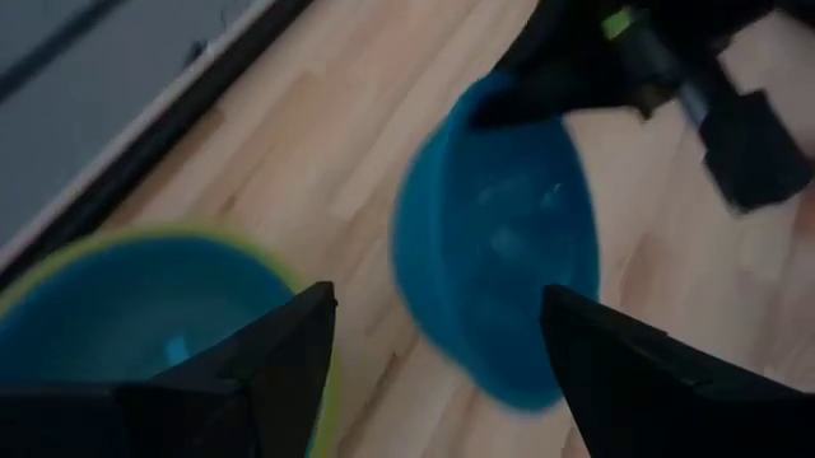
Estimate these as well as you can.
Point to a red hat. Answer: not visible
